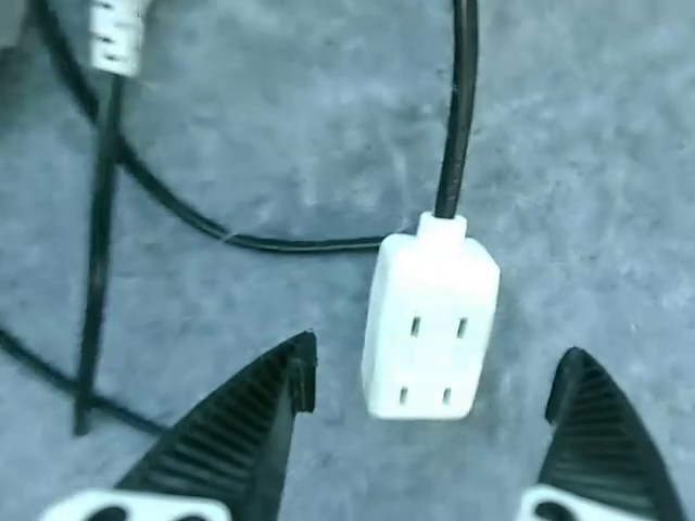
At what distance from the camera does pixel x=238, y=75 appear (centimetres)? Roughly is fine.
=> 12
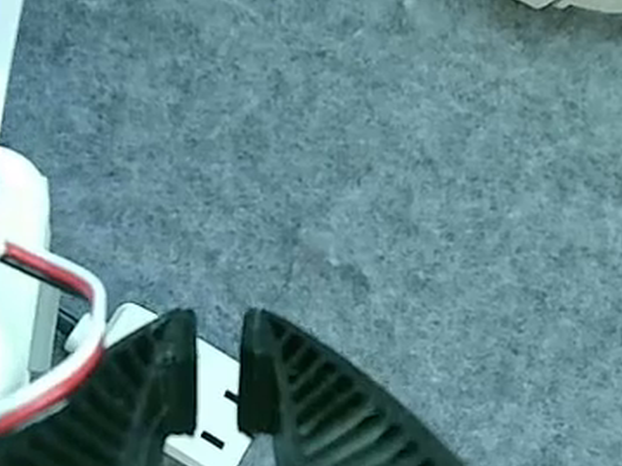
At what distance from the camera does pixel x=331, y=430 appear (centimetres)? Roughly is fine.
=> 10
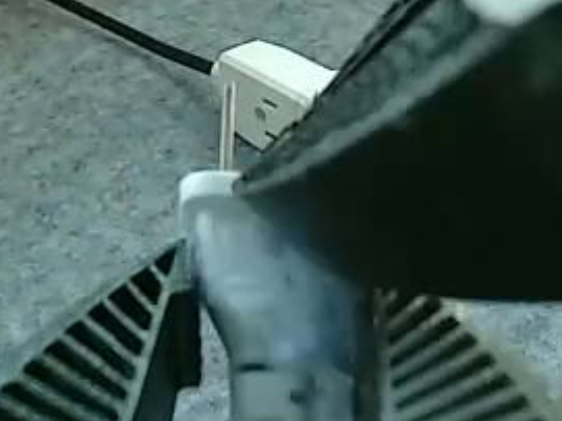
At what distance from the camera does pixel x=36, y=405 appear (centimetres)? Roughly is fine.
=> 10
